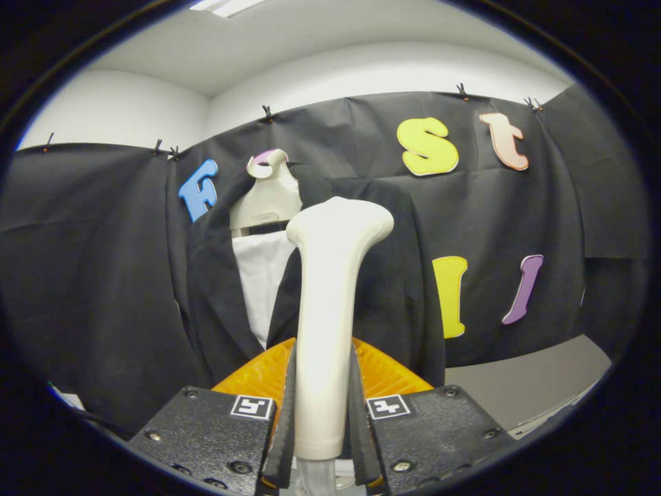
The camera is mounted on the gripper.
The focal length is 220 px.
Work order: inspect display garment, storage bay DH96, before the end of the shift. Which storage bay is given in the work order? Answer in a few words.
Bay DH96
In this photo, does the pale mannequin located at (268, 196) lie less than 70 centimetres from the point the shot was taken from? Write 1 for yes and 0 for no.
1
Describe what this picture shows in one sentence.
A gripper holds up a pale object with a flared top in front of a mannequin-like figure in a black jacket, with colorful letters on a black curtain behind it.
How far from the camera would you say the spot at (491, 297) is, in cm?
55 centimetres.
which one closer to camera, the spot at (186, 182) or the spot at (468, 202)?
The spot at (468, 202).
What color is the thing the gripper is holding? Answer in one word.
White
